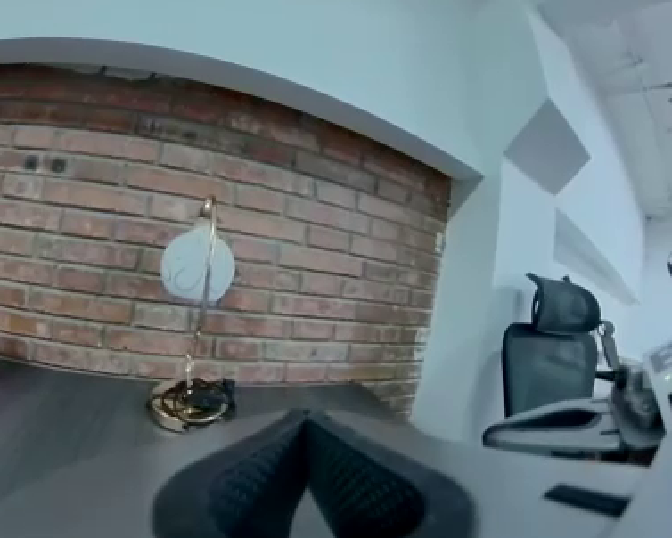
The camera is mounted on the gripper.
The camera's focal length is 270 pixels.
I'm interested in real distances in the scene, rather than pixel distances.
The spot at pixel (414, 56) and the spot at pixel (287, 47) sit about 14.3 in from each other.
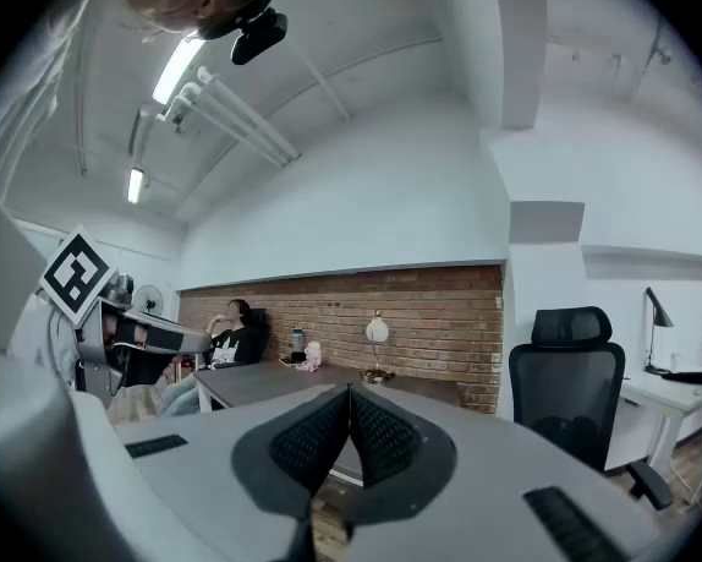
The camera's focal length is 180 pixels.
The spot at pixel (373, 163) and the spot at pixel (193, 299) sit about 139.3 in from each other.
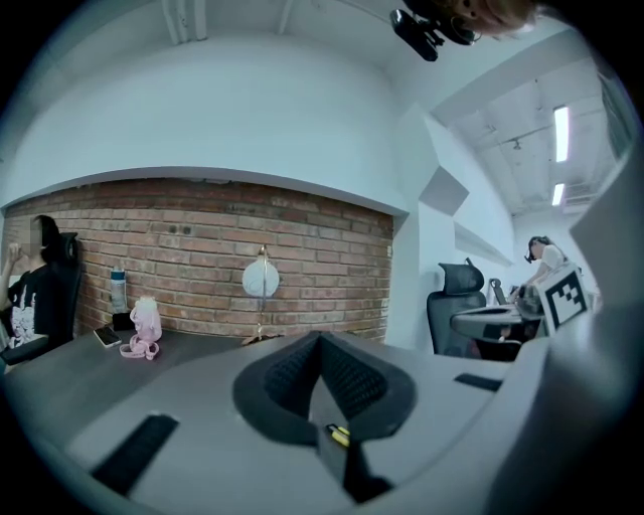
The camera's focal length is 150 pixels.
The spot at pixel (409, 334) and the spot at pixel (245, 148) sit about 44.6 in from each other.
